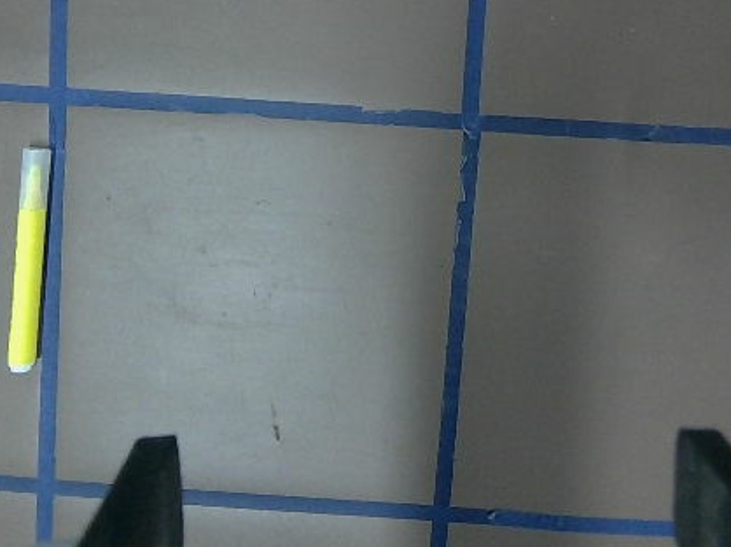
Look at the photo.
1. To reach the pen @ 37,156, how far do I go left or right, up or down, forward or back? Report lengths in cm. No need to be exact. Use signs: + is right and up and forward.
-20, 2, 31
